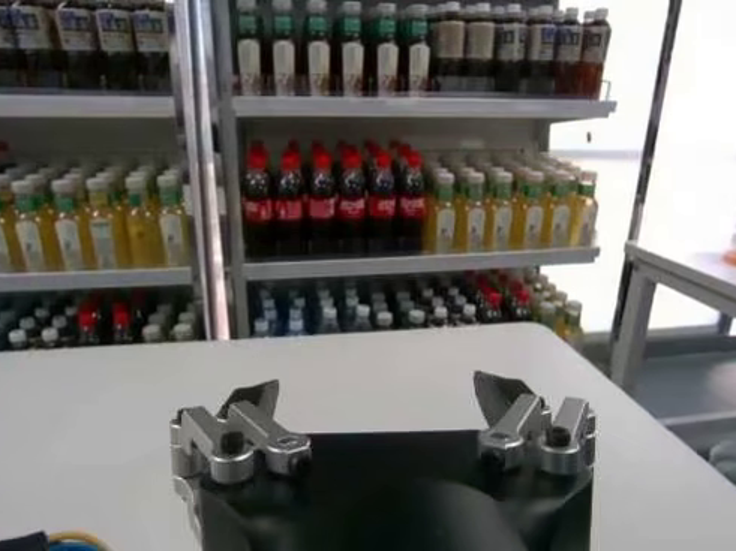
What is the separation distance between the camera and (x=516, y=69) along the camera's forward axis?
3.750ft

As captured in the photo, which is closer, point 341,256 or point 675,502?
point 675,502

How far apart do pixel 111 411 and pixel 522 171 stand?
1.043 meters

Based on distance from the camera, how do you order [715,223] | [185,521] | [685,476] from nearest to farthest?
1. [185,521]
2. [685,476]
3. [715,223]

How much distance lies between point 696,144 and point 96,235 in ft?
6.673

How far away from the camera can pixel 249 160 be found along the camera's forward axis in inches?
42.69

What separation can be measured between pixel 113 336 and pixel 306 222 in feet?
1.732

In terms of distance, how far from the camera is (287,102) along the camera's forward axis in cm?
103.9

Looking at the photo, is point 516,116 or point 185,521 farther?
point 516,116

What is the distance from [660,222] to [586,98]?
1.006 metres

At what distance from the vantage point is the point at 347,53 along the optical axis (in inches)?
42.15

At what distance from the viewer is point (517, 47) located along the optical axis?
1.125 metres

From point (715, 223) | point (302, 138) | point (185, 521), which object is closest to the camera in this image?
point (185, 521)

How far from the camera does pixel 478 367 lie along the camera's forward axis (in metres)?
0.559

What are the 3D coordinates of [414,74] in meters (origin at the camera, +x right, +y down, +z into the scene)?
(0.103, -0.447, 1.107)

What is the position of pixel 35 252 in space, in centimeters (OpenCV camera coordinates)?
(-71.5, -5.0, 105.8)

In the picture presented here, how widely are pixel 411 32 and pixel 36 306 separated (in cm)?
115.3

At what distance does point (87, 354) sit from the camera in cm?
57.4

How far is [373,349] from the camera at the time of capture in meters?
0.594

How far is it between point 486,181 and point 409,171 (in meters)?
0.202

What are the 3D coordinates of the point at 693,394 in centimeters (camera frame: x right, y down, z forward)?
(127.3, 46.6, 192.6)

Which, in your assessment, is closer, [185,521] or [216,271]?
[185,521]

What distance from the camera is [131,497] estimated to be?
1.210 feet
